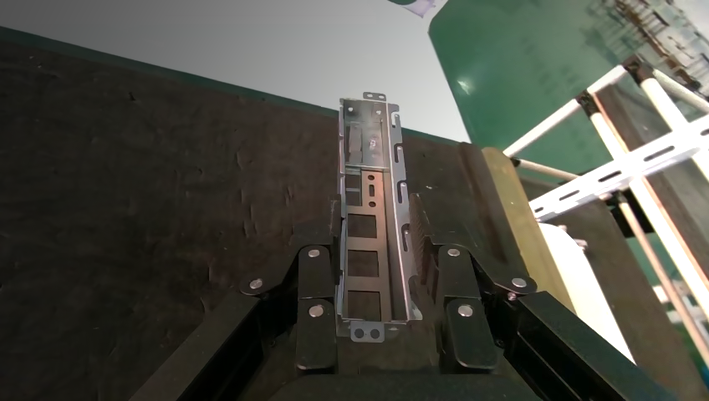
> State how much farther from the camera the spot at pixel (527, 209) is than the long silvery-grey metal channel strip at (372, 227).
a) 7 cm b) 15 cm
b
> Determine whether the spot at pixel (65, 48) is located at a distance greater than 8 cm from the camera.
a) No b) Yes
b
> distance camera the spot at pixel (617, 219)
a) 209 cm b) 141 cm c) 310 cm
b
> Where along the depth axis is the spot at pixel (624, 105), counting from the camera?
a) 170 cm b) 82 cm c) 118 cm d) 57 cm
b
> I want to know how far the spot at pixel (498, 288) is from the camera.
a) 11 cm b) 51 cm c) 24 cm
a
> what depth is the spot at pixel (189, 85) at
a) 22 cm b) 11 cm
a
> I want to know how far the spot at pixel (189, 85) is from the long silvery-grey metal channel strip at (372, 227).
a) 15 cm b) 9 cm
a
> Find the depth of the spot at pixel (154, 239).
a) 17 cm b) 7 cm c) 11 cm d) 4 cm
a
